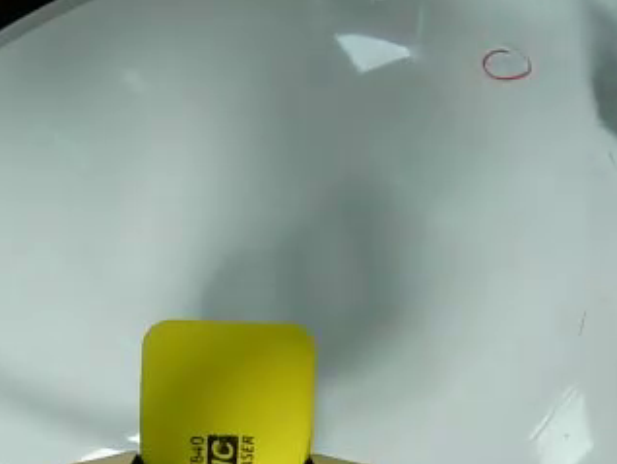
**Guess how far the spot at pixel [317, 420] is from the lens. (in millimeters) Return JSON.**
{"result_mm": 169}

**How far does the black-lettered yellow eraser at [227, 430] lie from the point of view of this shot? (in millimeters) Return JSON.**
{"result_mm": 95}

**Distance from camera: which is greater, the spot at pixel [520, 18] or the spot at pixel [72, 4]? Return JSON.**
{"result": "spot at pixel [520, 18]"}

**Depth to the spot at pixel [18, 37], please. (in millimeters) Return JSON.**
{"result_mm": 180}

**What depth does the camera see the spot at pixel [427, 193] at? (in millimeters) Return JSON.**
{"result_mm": 201}

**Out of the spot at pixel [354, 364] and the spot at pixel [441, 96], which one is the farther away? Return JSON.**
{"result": "spot at pixel [441, 96]"}

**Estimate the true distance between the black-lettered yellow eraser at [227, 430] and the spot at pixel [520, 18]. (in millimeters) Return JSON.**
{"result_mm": 327}

